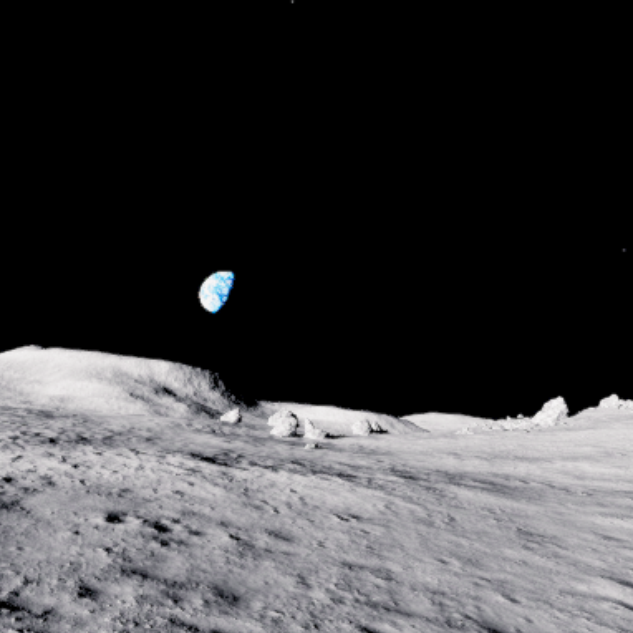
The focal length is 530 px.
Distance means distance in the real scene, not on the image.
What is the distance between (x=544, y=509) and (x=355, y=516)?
7.94m

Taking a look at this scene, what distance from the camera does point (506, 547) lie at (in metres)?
12.9

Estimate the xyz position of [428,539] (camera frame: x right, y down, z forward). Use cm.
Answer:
(284, 559, 1320)

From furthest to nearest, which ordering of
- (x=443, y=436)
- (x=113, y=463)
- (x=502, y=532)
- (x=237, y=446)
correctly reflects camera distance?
(x=443, y=436) → (x=237, y=446) → (x=113, y=463) → (x=502, y=532)

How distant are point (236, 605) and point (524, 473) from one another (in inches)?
1091

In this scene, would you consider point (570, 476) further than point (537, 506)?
Yes

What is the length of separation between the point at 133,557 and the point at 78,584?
1.63 meters

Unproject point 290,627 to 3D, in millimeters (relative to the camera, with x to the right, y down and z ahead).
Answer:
(-314, 4214, 7294)

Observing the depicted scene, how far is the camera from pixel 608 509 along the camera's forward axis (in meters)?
19.4

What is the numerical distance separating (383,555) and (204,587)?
14.2 ft

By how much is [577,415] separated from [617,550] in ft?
165

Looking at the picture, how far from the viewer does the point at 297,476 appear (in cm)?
2296

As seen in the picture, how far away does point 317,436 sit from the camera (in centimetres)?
6035

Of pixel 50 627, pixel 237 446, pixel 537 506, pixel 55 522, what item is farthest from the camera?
pixel 237 446

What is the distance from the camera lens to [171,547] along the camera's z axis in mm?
10612

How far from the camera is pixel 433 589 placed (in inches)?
370

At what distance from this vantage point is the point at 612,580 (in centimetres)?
1072

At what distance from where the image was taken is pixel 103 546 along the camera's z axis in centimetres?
1032

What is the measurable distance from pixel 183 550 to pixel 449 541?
21.6 feet

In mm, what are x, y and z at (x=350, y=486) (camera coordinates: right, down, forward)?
(1437, 6811, 21192)

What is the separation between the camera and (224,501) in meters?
15.9

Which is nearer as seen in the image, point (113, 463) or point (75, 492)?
point (75, 492)
